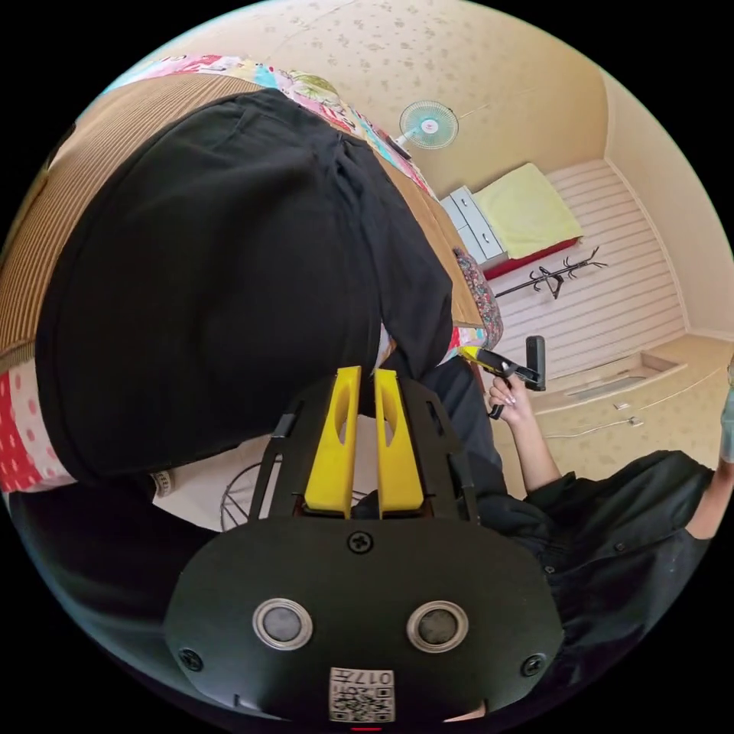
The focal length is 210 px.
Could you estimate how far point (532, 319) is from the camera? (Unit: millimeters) About 2064 mm
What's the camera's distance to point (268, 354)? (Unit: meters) About 0.158 m
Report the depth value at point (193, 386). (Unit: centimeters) About 12.0 cm
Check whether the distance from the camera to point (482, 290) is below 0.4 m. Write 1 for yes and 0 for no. 0
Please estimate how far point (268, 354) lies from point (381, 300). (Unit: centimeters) About 15.5 cm
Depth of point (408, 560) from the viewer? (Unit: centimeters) About 4.1 cm
